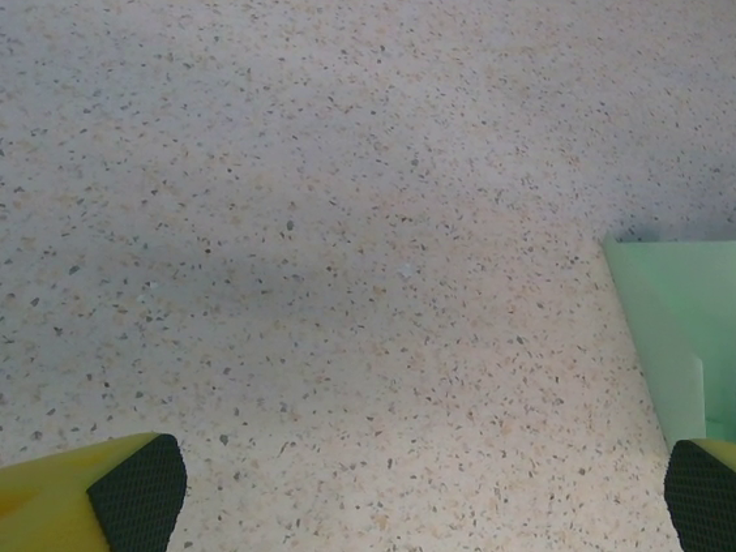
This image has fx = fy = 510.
side offset from the fingertips to the paper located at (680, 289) (cm; positive means left): -16.0
gripper approach offset of the paper (cm): 21.4
